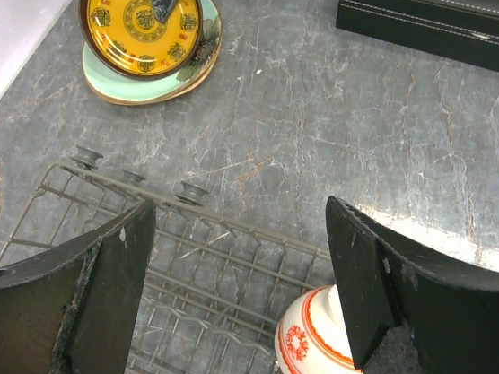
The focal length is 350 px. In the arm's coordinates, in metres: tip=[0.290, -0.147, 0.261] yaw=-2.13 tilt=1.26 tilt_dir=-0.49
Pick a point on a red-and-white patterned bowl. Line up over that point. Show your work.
Red-and-white patterned bowl: pixel (311, 341)
Spot straight below the gripper: (290, 263)
Error right in the picture ≈ 0.021 m
Error up in the picture ≈ -0.067 m
Picture right, in the arm's axes = (cos(yaw), sin(yaw)) = (cos(-2.13), sin(-2.13)) = (-0.531, -0.848)
Picture up, in the arm's axes = (-sin(yaw), cos(yaw)) = (0.848, -0.531)
Move = error right × picture right + error up × picture up = 0.021 × (-0.531, -0.848) + (-0.067) × (0.848, -0.531) = (-0.068, 0.018) m
Goal = tip + move = (0.290, -0.147) + (-0.068, 0.018) = (0.222, -0.129) m
Length of the move = √((-0.068)² + 0.018²) = 0.070 m
Already lined up (within 0.02 m)? 0.070 ≥ 0.02, so no
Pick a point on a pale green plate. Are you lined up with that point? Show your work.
Pale green plate: pixel (114, 86)
Spot straight below the gripper: (290, 263)
Error right in the picture ≈ -0.211 m
Error up in the picture ≈ 0.221 m
Picture right, in the arm's axes = (cos(yaw), sin(yaw)) = (cos(-2.13), sin(-2.13)) = (-0.531, -0.848)
Picture up, in the arm's axes = (-sin(yaw), cos(yaw)) = (0.848, -0.531)
Move = error right × picture right + error up × picture up = -0.211 × (-0.531, -0.848) + 0.221 × (0.848, -0.531) = (0.299, 0.062) m
Goal = tip + move = (0.290, -0.147) + (0.299, 0.062) = (0.589, -0.085) m
Length of the move = √(0.299² + 0.062²) = 0.305 m
Lined up (within 0.02 m)? 0.305 ≥ 0.02, so no
